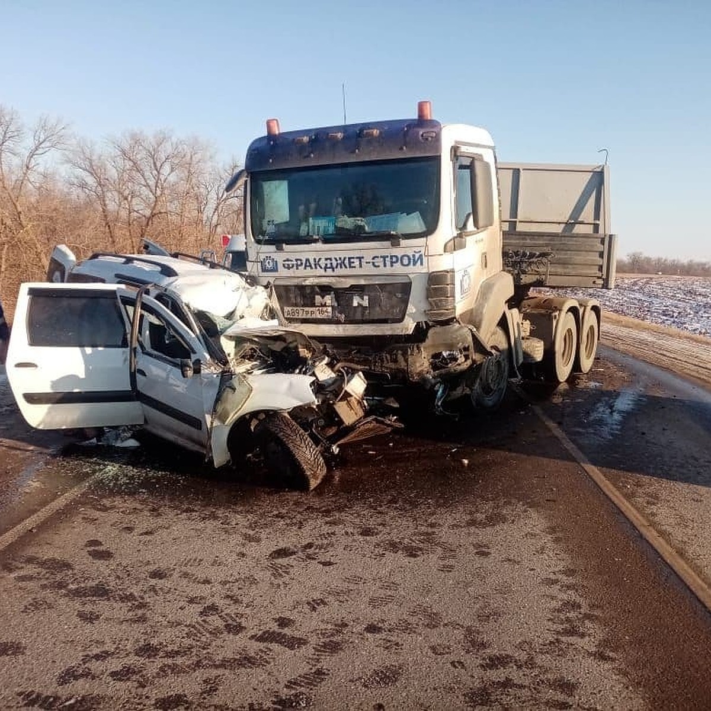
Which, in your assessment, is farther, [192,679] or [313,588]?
[313,588]

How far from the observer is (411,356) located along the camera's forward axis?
6367 mm

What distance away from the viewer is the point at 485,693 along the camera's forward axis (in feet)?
9.04

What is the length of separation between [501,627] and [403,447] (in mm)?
3267

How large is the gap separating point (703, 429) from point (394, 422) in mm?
3660

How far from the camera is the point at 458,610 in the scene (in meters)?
3.44

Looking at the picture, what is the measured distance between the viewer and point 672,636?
3.19 meters

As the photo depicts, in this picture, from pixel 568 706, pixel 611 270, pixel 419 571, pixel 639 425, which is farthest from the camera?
pixel 611 270

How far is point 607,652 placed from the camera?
10.0 ft

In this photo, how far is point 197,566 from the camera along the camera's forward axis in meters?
3.98

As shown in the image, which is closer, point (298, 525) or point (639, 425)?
point (298, 525)

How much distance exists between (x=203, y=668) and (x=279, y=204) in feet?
16.6

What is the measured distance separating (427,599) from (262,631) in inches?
37.1

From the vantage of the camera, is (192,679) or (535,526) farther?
(535,526)

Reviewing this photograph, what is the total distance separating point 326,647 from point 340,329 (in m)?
4.00

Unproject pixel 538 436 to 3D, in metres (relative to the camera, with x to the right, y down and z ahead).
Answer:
(1.98, 0.87, 6.81)

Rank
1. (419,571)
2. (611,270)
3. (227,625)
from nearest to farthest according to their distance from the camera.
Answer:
(227,625) < (419,571) < (611,270)

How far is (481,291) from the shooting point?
7262 millimetres

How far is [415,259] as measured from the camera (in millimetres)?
6332

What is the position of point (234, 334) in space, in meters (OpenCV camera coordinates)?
(-1.09, -0.19, 5.69)

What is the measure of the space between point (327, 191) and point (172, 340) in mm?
2275

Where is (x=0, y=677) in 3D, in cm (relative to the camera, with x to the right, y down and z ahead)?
(-161, 146, 286)

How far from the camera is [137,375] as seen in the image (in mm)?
6012
